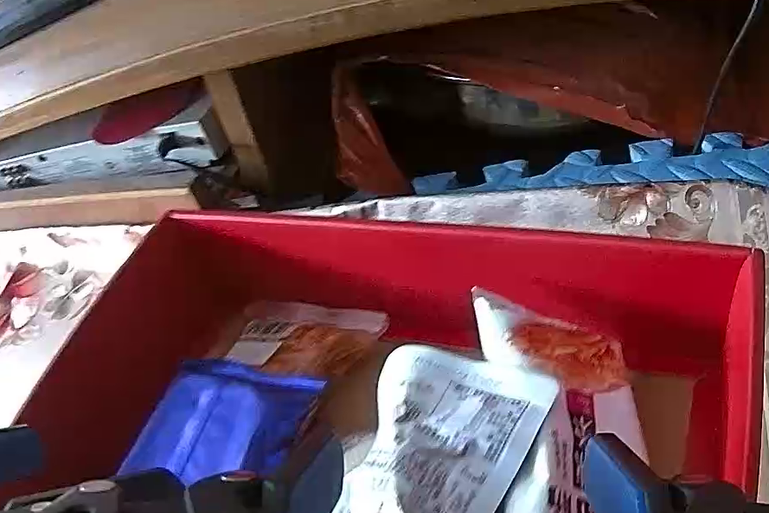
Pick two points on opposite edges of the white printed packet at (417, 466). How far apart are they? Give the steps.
Actual size ≈ 4.5 cm
Edge pixels: (371, 447), (500, 502)
Size in the image = √((500 - 371)² + (502 - 447)²) = 140 px
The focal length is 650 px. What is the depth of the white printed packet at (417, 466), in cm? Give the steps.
Depth = focal length · actual size / size in the image = 650 · 4.5 / 140 = 20.9 cm
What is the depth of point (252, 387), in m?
0.242
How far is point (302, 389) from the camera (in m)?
0.243
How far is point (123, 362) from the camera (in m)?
0.282
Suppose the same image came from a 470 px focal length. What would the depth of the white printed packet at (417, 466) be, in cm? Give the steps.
Depth = focal length · actual size / size in the image = 470 · 4.5 / 140 = 15.1 cm
